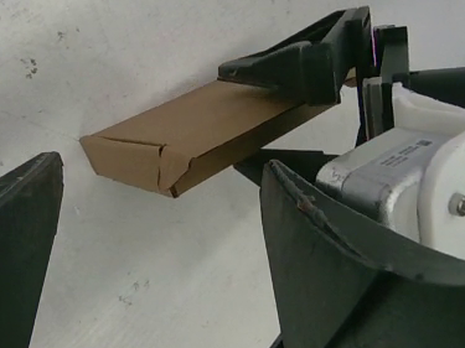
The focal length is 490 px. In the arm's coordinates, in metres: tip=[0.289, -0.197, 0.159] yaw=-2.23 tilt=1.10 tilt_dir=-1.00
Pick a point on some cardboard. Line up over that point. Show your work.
Cardboard: pixel (169, 149)
Spot straight below the gripper: (28, 165)
Gap right in the image ~ 0.038 m
Gap up in the image ~ 0.008 m
Image right, in the arm's axes = (cos(yaw), sin(yaw)) = (cos(-2.23), sin(-2.23)) = (-0.612, -0.790)
Image up, in the arm's axes = (-sin(yaw), cos(yaw)) = (0.790, -0.612)
Move = gap right * image right + gap up * image up = 0.038 * (-0.612, -0.790) + 0.008 * (0.790, -0.612) = (-0.017, -0.035) m
Goal = tip + move = (0.289, -0.197) + (-0.017, -0.035) = (0.272, -0.232) m
Distance to move = sqrt((-0.017)**2 + (-0.035)**2) = 0.039 m
Lined up before the move (within 0.02 m)? 0.039 >= 0.02, so no
